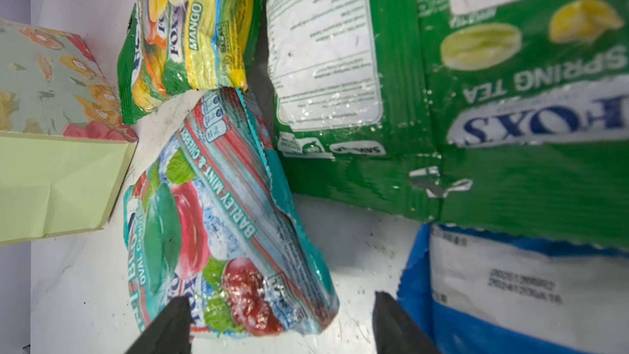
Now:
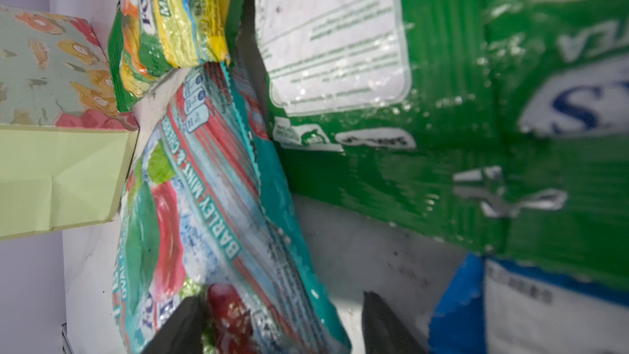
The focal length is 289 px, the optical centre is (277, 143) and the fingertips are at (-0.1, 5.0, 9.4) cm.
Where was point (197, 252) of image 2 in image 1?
[220, 235]
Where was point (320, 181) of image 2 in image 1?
[314, 181]
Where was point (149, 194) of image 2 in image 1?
[169, 193]
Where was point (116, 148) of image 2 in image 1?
[115, 157]
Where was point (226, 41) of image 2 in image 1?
[245, 73]
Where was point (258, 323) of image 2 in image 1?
[270, 286]
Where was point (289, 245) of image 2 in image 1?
[295, 224]
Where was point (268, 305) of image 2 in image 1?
[278, 271]
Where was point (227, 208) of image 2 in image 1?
[245, 201]
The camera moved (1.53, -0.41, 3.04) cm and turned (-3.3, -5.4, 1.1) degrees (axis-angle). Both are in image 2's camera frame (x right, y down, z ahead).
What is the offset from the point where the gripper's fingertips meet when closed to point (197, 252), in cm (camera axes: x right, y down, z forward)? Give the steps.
Same point in image 1: (220, 235)
Lens distortion: small
Corrected for the turn = (220, 235) rotated by (3.3, 5.4, -1.1) degrees = (250, 217)
Shift in x = 250 - 197 = 53 px
Pixels from centre = 250 - 277 = -27 px
Depth = (focal length * move right - pixels from centre * move ahead) / shift = (289 * 1.53 - (-27) * 3.04) / 53 = (442.17 - (-82.08)) / 53 = 524.25 / 53 = 9.9 cm
Right of the camera ≈ -2.7 cm
Down from the camera ≈ 3.5 cm
From the fingertips = (right, down, depth) - fingertips = (-2.7, 3.5, 9.9) - (-0.1, 5.0, 9.4) = (-2.6, -1.5, 0.5) cm
Between the fingers? maybe
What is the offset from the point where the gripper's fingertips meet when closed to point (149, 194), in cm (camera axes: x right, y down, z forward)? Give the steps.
Same point in image 1: (169, 193)
Lens distortion: small
Corrected for the turn = (169, 193) rotated by (3.3, 5.4, -1.1) degrees = (201, 177)
Shift in x = 201 - 149 = 52 px
Pixels from centre = 201 - 277 = -76 px
Depth = (focal length * move right - pixels from centre * move ahead) / shift = (289 * 1.53 - (-76) * 3.04) / 52 = (442.17 - (-231.04)) / 52 = 673.21 / 52 = 12.9 cm
Right of the camera ≈ -5.7 cm
Down from the camera ≈ 2.1 cm
From the fingertips = (right, down, depth) - fingertips = (-5.7, 2.1, 12.9) - (-0.1, 5.0, 9.4) = (-5.6, -2.9, 3.5) cm
Between the fingers? no
